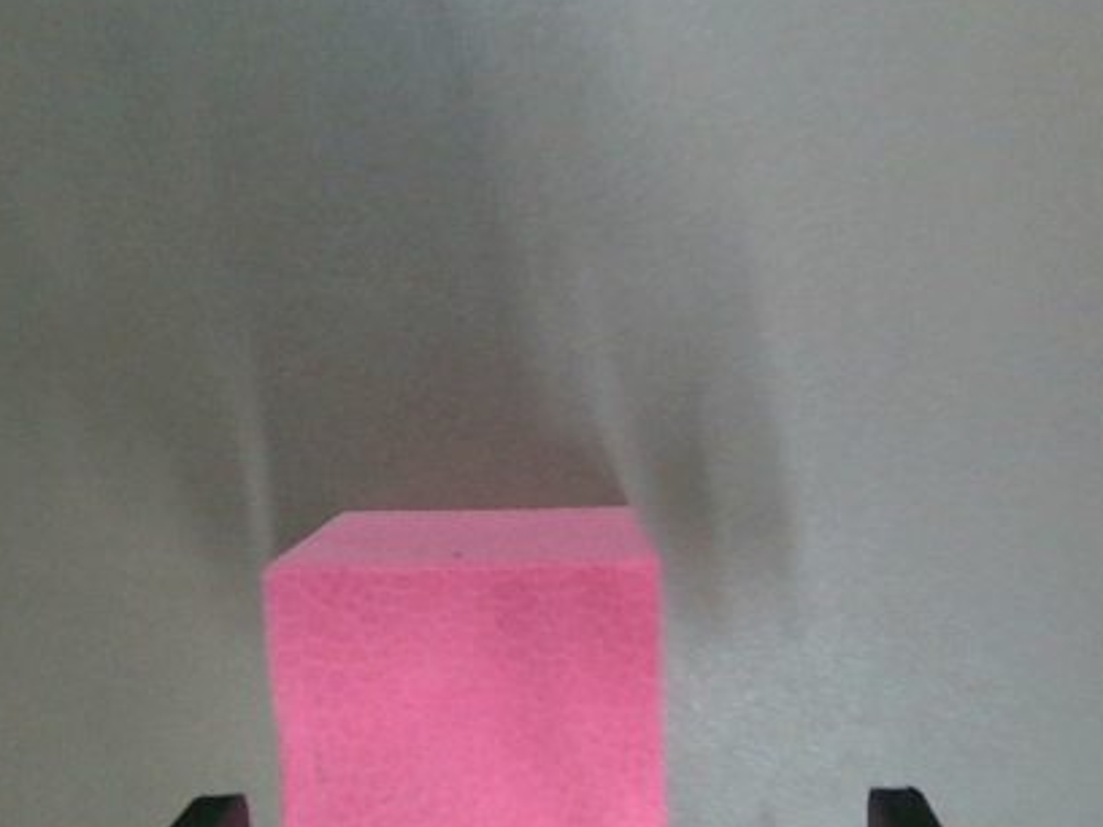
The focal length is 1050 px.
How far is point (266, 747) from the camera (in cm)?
21.3
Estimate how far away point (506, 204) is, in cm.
21.1
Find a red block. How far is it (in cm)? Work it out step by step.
Location: (469, 728)
Opposite edges: (279, 735), (660, 721)
Size in pixels = √((660 - 279)² + (735 - 721)²) = 381 px
Real size ≈ 5.7 cm
Distance = focal length · real size / size in pixels = 1050 · 5.7 / 381 = 15.7 cm
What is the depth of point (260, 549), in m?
0.211
